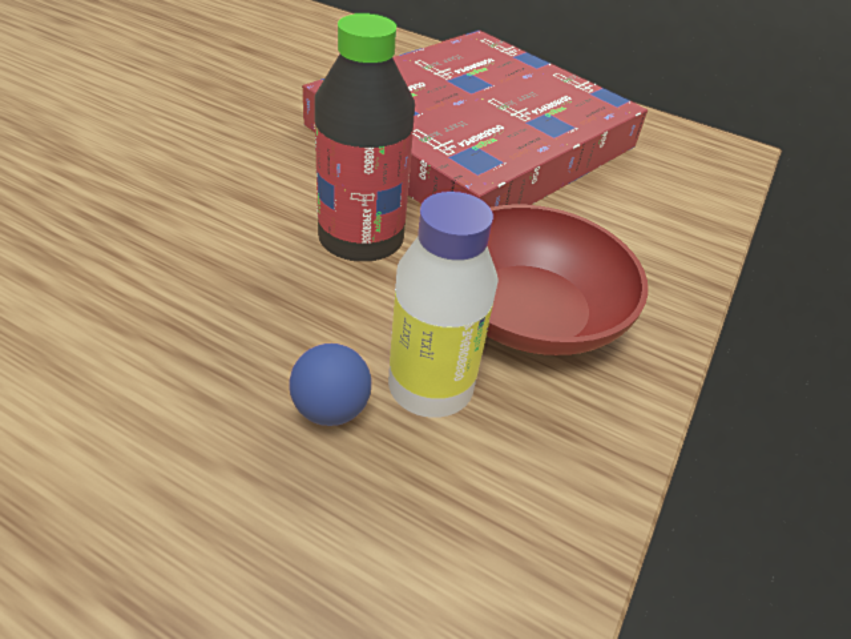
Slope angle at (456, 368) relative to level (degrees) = 90
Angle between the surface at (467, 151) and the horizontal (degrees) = 0
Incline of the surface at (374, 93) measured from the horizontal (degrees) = 60
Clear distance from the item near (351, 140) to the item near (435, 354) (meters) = 0.080
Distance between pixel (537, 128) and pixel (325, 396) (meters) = 0.287
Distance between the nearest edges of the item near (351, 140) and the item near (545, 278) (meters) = 0.035
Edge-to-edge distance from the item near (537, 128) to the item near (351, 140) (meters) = 0.027
